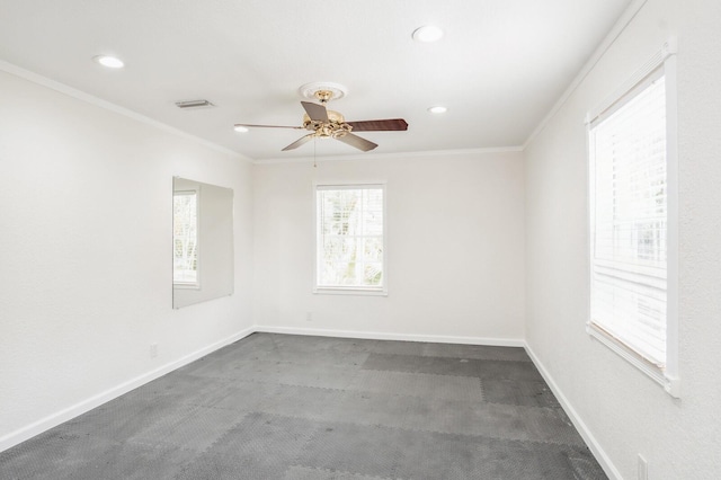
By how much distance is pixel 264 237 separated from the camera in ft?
18.8

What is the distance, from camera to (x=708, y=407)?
1.40 m

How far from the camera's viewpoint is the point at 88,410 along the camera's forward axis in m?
3.12

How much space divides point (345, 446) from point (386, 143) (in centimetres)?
333

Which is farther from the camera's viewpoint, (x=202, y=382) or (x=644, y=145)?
(x=202, y=382)

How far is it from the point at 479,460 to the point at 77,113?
387 centimetres

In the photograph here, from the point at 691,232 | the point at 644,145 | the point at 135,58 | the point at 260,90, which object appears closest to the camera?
the point at 691,232

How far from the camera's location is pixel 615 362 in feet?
7.15

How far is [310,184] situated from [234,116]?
200cm

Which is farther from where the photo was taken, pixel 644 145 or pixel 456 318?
pixel 456 318

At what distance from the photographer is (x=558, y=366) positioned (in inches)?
132

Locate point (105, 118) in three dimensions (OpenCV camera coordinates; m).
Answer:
(-2.18, -1.03, 3.32)

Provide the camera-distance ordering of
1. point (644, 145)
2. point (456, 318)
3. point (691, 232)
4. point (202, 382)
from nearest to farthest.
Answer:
point (691, 232), point (644, 145), point (202, 382), point (456, 318)

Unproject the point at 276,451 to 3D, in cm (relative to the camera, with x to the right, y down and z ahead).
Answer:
(-55, 138, 254)

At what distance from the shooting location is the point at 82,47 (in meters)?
2.36

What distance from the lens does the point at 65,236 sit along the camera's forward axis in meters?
2.99

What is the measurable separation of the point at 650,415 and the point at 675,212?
0.95 metres

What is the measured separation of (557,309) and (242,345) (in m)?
3.69

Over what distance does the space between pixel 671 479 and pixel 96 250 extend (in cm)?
396

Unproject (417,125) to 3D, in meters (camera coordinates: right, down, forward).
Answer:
(0.58, -1.17, 3.98)

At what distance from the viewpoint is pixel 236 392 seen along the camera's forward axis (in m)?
3.50

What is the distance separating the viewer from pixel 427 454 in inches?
98.3

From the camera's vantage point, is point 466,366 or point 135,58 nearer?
point 135,58
